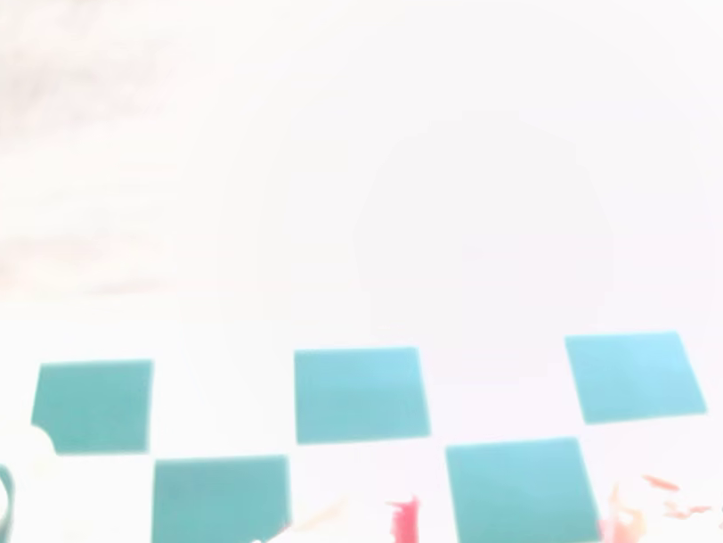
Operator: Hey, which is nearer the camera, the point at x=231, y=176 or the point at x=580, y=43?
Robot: The point at x=231, y=176
